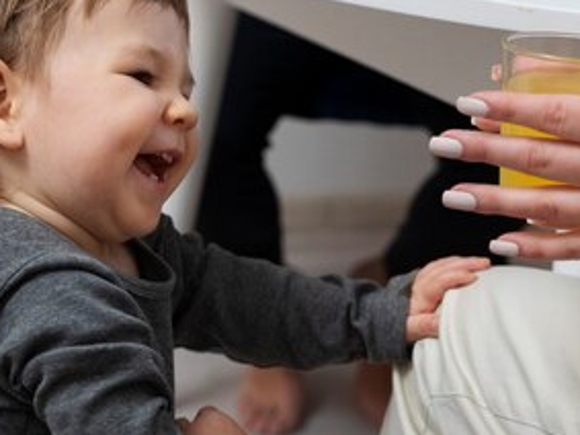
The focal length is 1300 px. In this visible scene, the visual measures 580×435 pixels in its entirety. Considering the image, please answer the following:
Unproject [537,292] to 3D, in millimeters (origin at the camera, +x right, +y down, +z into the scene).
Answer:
(164, 50, 851)

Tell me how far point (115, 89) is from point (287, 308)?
0.79ft

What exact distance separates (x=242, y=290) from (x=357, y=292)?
0.29ft

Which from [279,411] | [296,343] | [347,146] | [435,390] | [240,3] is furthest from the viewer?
[347,146]

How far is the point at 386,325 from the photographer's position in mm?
952

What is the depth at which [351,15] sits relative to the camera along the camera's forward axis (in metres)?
1.05

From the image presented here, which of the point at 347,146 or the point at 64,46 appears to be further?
the point at 347,146

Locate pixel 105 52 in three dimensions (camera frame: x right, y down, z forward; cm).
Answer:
(-12, -11, 87)

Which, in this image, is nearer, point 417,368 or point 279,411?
point 417,368

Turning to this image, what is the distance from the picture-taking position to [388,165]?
2422 mm

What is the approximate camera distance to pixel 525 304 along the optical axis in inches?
33.2

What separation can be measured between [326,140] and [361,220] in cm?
17

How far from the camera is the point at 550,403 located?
781 millimetres

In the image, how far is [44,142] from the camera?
34.4 inches

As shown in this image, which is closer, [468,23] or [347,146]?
[468,23]

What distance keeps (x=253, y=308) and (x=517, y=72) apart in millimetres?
312

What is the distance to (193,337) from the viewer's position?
1.03 meters

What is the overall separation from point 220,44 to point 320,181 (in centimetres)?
111

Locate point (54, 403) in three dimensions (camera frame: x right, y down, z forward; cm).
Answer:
(-14, 11, 80)

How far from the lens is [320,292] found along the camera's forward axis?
1013 mm

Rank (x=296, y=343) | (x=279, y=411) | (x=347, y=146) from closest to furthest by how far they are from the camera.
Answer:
1. (x=296, y=343)
2. (x=279, y=411)
3. (x=347, y=146)

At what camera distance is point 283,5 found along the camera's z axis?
1124 millimetres

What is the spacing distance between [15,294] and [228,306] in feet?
0.71
